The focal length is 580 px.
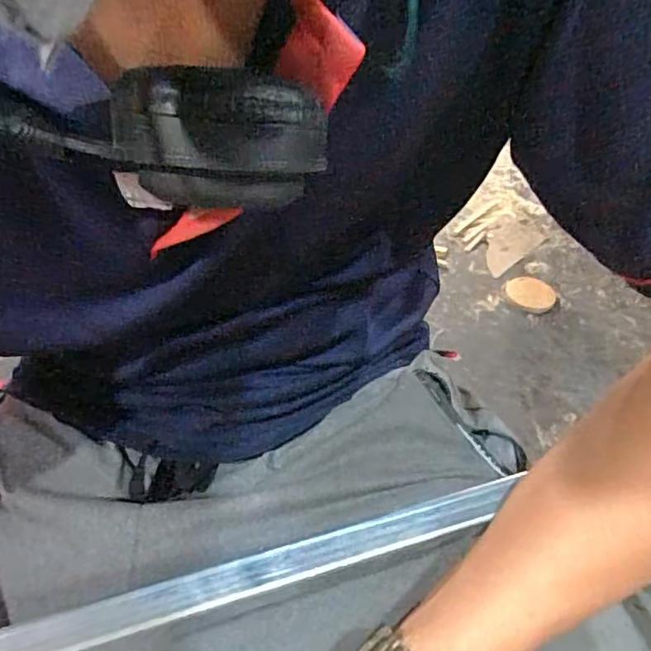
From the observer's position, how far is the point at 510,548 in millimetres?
265

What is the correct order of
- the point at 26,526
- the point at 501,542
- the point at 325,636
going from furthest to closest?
the point at 26,526, the point at 325,636, the point at 501,542

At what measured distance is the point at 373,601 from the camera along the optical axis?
1.096 feet

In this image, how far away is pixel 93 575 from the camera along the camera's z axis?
1.174 feet

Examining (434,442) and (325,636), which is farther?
(434,442)

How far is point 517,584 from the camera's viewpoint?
252 millimetres

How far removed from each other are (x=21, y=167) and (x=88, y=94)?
0.05 meters

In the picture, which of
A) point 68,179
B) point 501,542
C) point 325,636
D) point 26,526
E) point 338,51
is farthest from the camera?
point 26,526

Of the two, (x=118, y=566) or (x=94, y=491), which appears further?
(x=94, y=491)

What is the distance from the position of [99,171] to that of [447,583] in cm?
24.1

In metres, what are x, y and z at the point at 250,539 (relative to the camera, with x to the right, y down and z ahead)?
(-0.047, 0.133, 0.361)

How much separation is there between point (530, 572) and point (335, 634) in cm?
13.4

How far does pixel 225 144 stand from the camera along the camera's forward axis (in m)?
0.17

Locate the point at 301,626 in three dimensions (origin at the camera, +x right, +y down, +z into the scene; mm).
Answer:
(-14, 177, 339)

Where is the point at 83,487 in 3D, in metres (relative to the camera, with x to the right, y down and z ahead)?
(-0.165, 0.110, 0.394)

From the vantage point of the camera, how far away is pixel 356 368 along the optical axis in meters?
0.43

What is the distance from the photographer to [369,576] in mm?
344

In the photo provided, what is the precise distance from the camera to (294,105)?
0.576 ft

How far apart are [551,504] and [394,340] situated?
201 millimetres

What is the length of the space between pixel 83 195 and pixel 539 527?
0.25 m

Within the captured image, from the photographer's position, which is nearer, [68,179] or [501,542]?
[68,179]

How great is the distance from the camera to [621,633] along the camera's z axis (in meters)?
0.32

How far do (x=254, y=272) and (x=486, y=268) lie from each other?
0.79 metres
